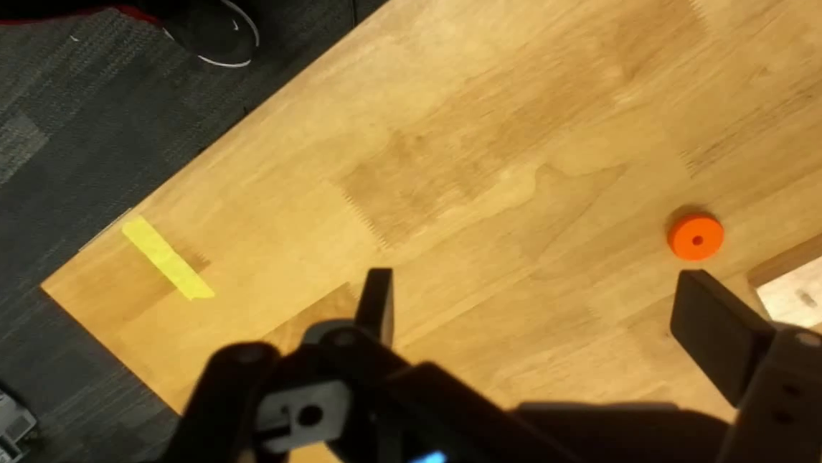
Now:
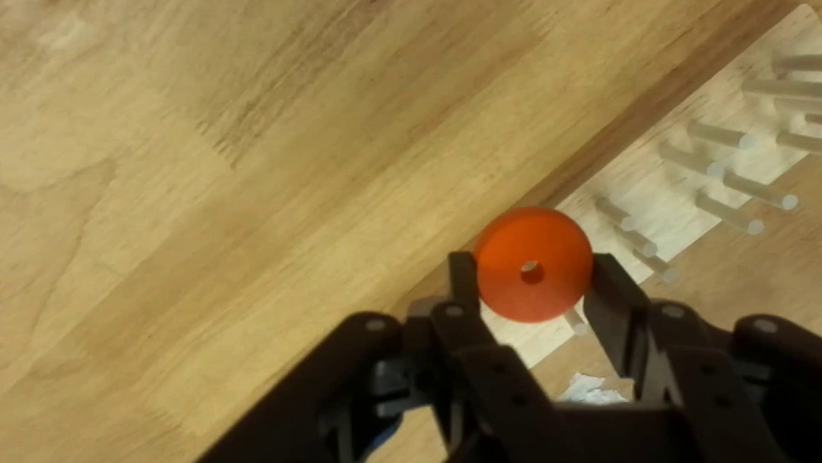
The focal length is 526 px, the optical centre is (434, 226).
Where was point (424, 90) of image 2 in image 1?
[819, 148]
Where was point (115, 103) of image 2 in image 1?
[640, 135]
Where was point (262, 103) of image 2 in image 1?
[722, 144]
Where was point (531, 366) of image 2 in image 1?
out of view
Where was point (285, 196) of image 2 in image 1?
[715, 197]
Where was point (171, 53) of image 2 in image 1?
[682, 112]
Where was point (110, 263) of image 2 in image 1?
[600, 221]
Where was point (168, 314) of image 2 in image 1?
[620, 253]
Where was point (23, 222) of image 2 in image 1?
[562, 193]
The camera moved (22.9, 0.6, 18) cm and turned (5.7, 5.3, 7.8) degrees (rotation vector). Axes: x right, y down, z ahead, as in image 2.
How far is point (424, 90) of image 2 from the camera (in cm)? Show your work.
Match in image 1: (819, 148)
Lens distortion: small
Without the rotation = (819, 148) rotated by (-5.7, -5.3, -7.8) degrees = (735, 159)
Parallax in x = 735 - 424 = 311 px
Pixels from centre = 735 - 434 = 301 px
Depth = (focal length * move right - pixels from centre * move ahead) / parallax = (526 * 22.9 - 301 * 18) / 311 = (12045.4 - 5418) / 311 = 6627.4 / 311 = 21.3 cm
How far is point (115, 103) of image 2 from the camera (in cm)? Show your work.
Match in image 1: (640, 135)
Lens distortion: small
Without the rotation = (640, 135) rotated by (-5.7, -5.3, -7.8) degrees = (573, 167)
Parallax in x = 573 - 115 = 458 px
Pixels from centre = 573 - 434 = 139 px
Depth = (focal length * move right - pixels from centre * move ahead) / parallax = (526 * 22.9 - 139 * 18) / 458 = (12045.4 - 2502) / 458 = 9543.4 / 458 = 20.8 cm
